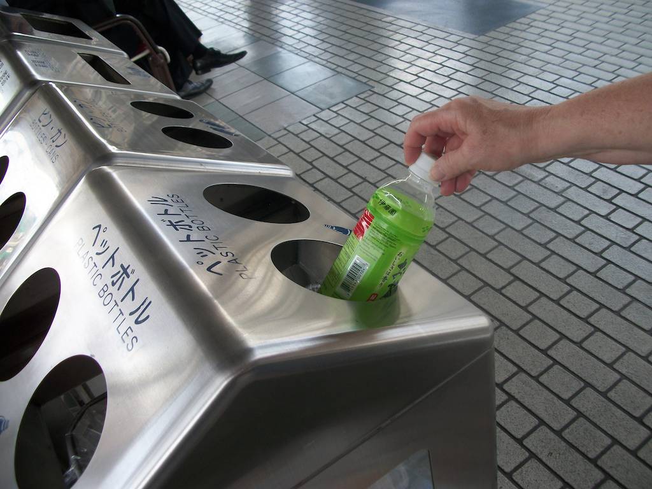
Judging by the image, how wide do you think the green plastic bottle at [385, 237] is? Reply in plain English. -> The green plastic bottle at [385, 237] is roughly 7 centimeters across.
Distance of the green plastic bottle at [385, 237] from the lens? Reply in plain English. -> The green plastic bottle at [385, 237] is at a depth of 90 centimeters.
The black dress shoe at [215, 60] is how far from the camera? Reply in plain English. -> The distance between the lens and the black dress shoe at [215, 60] is 322 centimeters.
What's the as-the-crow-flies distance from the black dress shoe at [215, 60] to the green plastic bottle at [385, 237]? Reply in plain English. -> Between the black dress shoe at [215, 60] and the green plastic bottle at [385, 237], the distance is 249 centimeters.
